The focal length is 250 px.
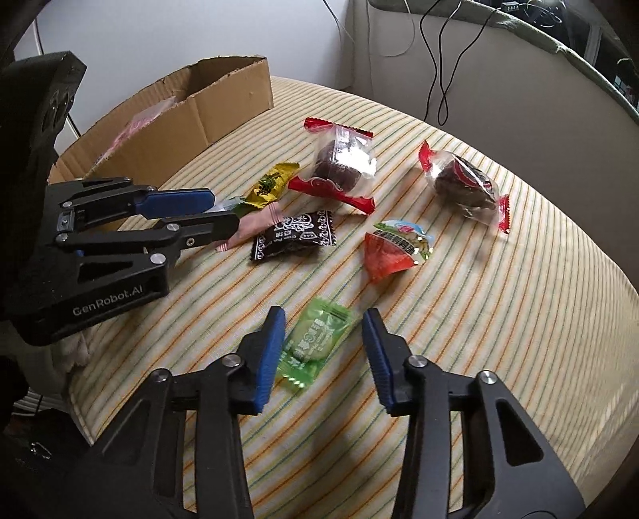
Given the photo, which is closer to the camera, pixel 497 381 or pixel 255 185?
pixel 497 381

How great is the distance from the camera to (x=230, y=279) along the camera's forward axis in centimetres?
13.7

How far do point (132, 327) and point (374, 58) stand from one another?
2.205ft

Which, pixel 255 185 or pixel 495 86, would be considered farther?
pixel 495 86

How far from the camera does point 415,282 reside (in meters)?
0.133

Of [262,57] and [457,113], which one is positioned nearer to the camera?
[262,57]

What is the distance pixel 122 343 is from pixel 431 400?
0.552ft

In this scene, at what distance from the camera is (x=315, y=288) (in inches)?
5.27

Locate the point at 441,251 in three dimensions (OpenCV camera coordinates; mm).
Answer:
(76, 0, 143)

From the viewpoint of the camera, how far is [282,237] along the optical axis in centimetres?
14.1

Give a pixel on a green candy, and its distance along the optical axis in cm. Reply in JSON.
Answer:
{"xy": [316, 343], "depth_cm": 11.6}

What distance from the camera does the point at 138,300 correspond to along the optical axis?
75mm

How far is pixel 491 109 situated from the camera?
1.152ft

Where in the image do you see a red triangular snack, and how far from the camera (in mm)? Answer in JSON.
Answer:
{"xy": [393, 252], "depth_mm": 125}

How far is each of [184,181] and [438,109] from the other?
54.0cm

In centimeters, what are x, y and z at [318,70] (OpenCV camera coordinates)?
(-0.7, -41.9, 45.5)

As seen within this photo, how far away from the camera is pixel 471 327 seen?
4.59 inches

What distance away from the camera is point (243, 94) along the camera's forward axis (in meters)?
0.200

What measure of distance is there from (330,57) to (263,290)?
579mm
